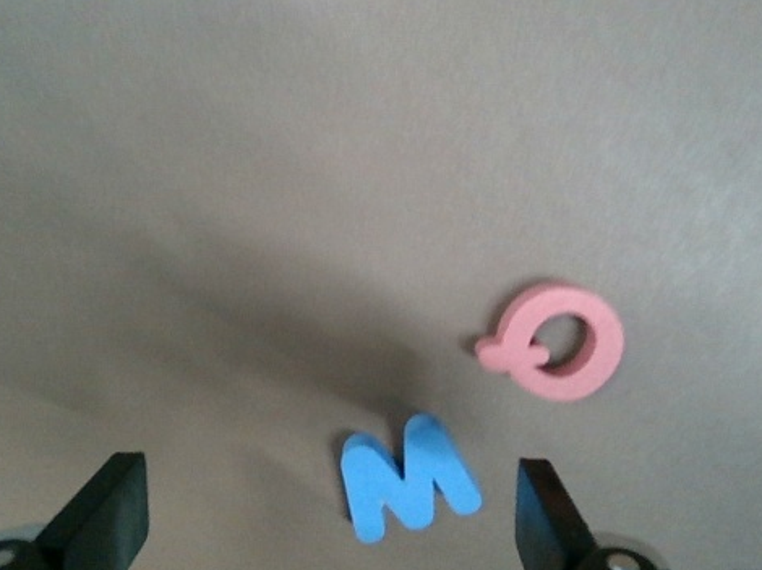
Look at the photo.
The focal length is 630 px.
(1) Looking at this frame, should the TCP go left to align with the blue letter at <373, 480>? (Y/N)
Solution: N
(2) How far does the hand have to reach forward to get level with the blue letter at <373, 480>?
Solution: 1.7cm
